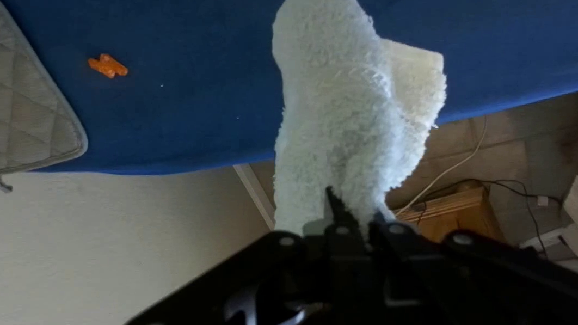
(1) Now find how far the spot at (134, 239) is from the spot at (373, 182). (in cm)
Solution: 103.3cm.
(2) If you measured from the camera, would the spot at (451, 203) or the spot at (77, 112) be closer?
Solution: The spot at (77, 112).
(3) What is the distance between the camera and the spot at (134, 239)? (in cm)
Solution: 105.7cm.
